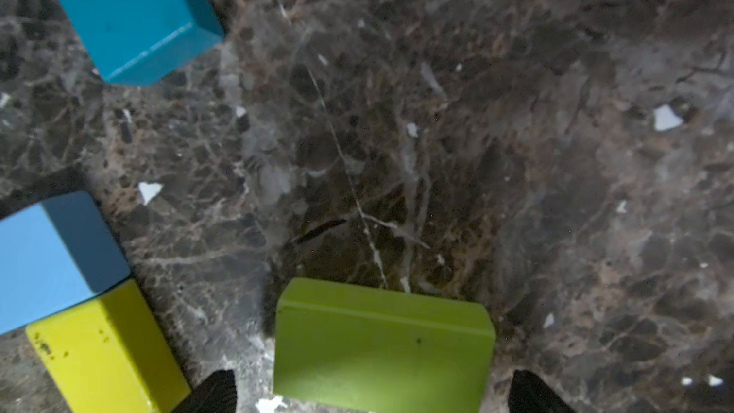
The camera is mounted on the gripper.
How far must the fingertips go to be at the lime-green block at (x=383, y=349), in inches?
0.5

